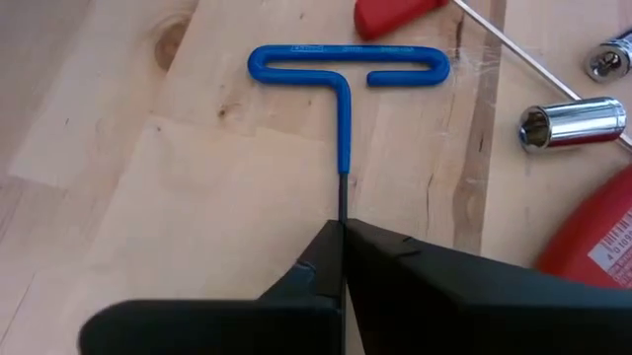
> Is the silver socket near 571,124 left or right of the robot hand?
right
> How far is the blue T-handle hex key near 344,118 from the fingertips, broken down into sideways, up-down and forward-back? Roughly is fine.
left 3 millimetres, then up 41 millimetres, then back 8 millimetres
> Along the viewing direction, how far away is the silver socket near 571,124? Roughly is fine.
88 millimetres
